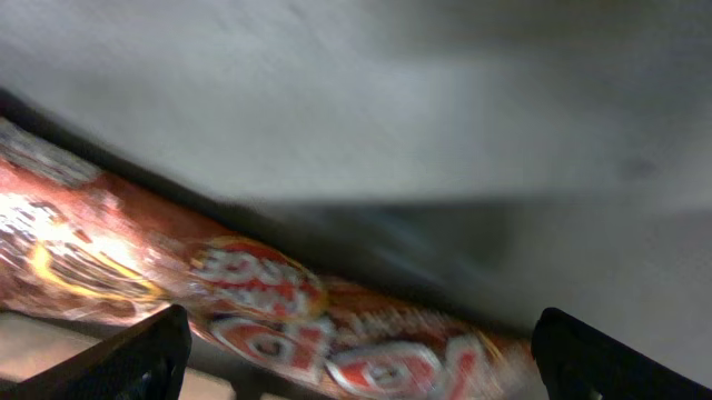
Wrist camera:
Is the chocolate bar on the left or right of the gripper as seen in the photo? Left
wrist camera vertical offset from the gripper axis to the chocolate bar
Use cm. Up: 2.3 centimetres
